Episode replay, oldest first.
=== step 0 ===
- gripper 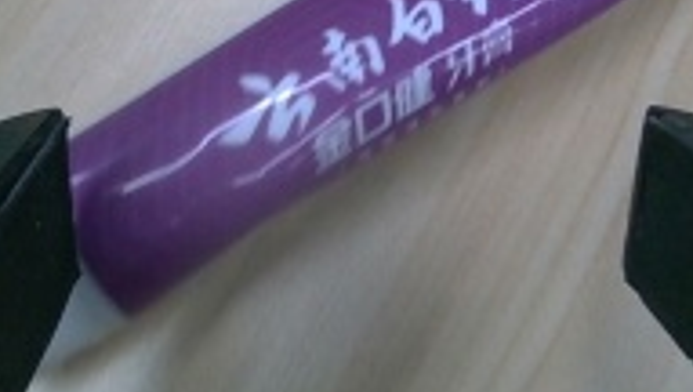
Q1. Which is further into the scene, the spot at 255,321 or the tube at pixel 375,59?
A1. the spot at 255,321

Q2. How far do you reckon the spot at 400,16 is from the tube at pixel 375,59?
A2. approx. 0.9 centimetres

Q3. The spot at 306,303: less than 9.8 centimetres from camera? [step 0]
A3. no

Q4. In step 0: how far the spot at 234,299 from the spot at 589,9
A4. approx. 7.8 centimetres

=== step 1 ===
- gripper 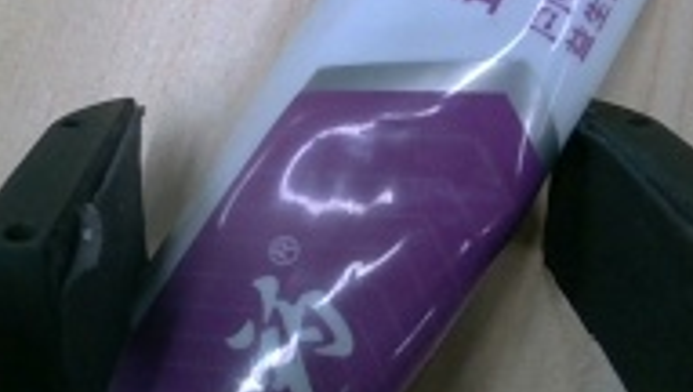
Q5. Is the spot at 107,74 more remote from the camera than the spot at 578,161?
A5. yes

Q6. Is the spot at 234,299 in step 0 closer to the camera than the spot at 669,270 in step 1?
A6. no

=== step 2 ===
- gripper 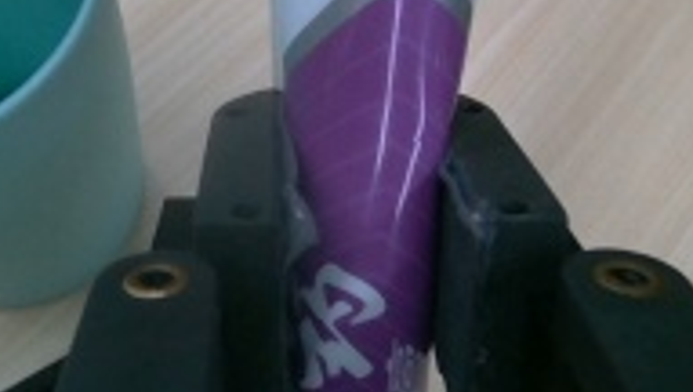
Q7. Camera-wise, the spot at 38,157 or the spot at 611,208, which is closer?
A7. the spot at 38,157

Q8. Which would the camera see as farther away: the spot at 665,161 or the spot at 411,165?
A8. the spot at 665,161

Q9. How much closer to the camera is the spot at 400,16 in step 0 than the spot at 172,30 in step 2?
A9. 13.9 centimetres

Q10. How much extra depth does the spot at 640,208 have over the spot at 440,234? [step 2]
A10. approx. 15.7 centimetres

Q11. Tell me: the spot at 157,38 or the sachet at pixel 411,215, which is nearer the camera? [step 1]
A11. the sachet at pixel 411,215

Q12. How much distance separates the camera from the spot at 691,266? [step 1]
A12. approx. 7.3 centimetres

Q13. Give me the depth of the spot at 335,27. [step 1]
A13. approx. 9.0 centimetres

